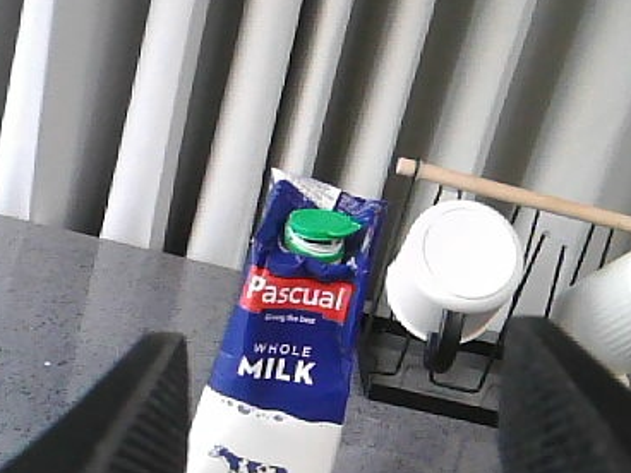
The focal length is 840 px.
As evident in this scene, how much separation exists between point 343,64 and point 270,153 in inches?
4.41

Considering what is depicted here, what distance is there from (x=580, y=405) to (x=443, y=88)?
2.428 feet

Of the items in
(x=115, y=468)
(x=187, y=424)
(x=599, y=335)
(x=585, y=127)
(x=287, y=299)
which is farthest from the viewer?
(x=585, y=127)

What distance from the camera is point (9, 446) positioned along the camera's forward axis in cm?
50.5

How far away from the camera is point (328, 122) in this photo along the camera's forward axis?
2.665 feet

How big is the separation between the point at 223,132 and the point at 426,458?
0.361 meters

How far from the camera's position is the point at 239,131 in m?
0.792

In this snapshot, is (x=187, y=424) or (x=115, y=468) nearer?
(x=115, y=468)

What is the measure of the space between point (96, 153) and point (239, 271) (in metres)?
0.179

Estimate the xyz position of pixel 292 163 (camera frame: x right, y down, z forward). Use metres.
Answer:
(-0.022, -0.070, 0.810)

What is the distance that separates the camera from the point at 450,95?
0.806 m

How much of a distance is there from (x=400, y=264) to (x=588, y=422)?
55.2 centimetres

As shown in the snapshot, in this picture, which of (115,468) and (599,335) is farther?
(599,335)

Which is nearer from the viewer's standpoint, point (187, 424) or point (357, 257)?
point (187, 424)

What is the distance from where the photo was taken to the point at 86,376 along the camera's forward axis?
59.3 centimetres

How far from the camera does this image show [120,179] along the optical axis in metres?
0.811

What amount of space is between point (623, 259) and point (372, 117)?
0.280m

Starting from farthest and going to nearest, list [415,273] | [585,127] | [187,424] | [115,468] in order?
[585,127] > [415,273] > [187,424] > [115,468]

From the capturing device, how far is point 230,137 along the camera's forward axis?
79.6 cm

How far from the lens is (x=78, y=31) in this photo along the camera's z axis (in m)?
0.766

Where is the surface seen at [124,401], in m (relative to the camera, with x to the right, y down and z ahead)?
(-0.021, 0.018, 0.095)

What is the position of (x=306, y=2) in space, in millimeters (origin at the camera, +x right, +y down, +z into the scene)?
(-9, -217, 767)

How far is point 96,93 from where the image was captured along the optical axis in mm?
799
